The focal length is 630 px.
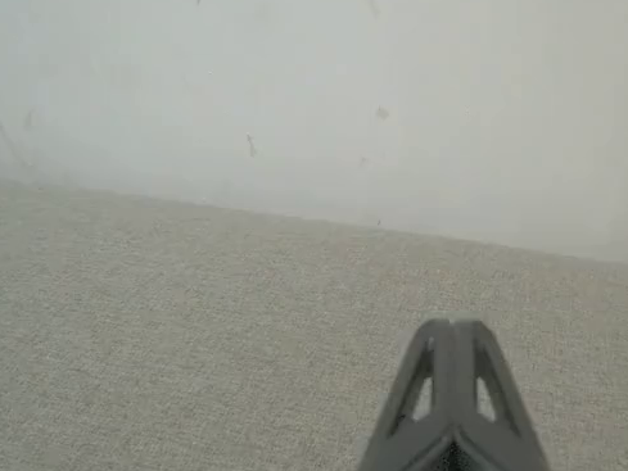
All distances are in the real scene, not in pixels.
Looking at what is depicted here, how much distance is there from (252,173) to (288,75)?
11.1 centimetres

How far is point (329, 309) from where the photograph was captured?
37.1cm

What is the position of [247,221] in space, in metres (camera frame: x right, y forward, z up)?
(-0.047, 0.480, 0.010)

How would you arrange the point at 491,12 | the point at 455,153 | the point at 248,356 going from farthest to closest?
the point at 455,153
the point at 491,12
the point at 248,356

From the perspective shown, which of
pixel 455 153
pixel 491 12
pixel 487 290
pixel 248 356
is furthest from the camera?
pixel 455 153

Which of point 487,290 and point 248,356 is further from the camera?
point 487,290

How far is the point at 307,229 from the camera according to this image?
465mm

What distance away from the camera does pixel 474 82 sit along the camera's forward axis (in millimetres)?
509

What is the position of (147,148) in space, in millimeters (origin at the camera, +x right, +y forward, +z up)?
(-157, 662, 83)

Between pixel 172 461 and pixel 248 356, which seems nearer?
pixel 172 461

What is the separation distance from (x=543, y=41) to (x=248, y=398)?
0.347m

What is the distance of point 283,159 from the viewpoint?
0.616 m

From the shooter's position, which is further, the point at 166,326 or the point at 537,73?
the point at 537,73

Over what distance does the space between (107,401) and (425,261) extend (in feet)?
0.675

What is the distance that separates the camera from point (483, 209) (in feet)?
1.860

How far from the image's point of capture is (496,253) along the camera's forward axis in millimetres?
427

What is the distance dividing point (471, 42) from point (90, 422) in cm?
37.4

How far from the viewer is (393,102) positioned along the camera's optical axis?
54.5cm

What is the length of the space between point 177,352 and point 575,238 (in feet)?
1.219

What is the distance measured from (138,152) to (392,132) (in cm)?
25.9

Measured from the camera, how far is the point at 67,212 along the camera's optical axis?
1.632 ft

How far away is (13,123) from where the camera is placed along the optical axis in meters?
0.703

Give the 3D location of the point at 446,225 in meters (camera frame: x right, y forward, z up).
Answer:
(0.123, 0.589, 0.010)
